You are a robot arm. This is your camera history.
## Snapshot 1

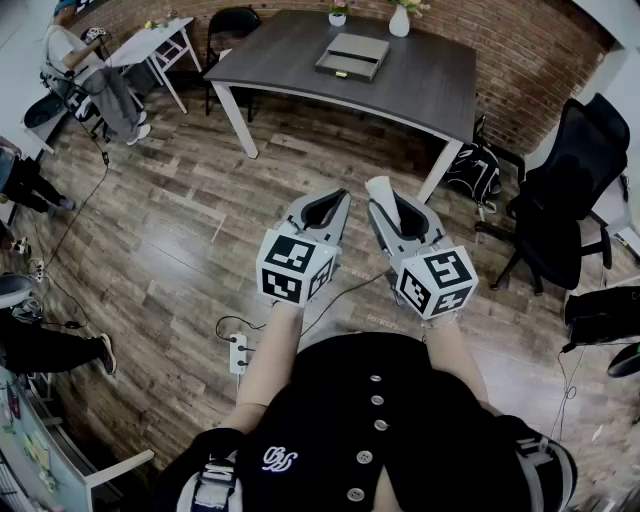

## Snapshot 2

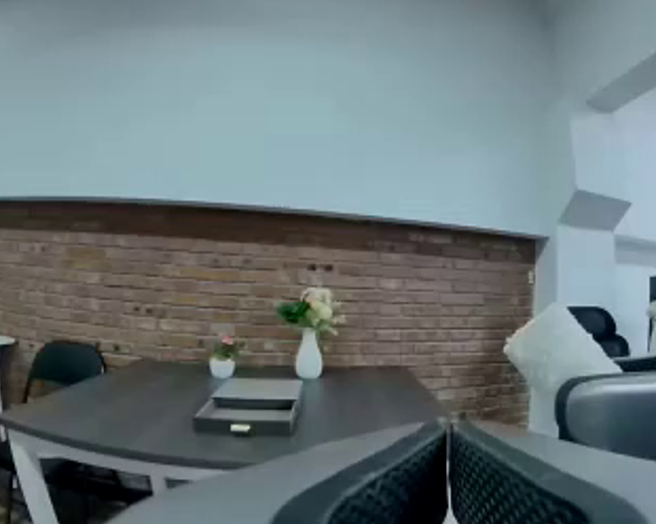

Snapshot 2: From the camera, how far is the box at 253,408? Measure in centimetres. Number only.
86
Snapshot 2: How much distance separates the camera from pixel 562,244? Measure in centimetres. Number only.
124
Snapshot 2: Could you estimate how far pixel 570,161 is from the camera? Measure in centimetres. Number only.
114
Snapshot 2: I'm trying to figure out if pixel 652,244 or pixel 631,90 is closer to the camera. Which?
pixel 631,90
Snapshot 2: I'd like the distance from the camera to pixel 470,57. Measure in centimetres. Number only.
139
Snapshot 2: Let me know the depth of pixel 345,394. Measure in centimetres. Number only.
103
